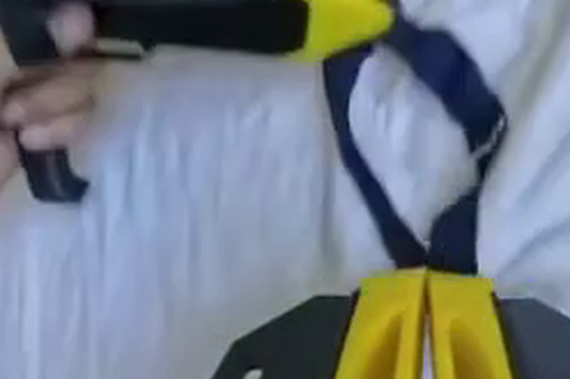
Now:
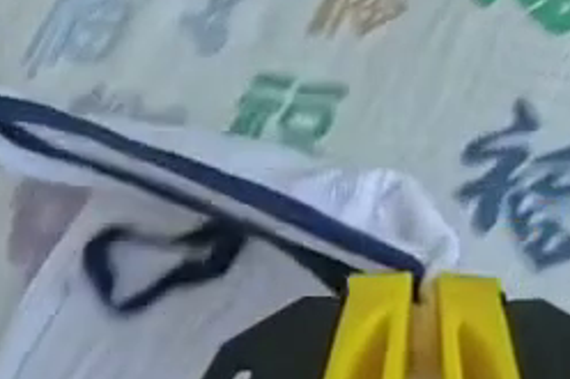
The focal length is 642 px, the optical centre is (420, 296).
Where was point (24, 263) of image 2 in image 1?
out of view
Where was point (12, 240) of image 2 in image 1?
out of view
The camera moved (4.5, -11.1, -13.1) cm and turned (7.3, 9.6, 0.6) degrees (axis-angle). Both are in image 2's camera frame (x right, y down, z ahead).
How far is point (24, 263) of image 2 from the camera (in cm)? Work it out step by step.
Match in image 1: out of view, so can't triangulate
Depth by eye ≈ 44.2 cm
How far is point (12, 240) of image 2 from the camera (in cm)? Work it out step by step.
Match in image 1: out of view, so can't triangulate
Depth by eye ≈ 45.4 cm
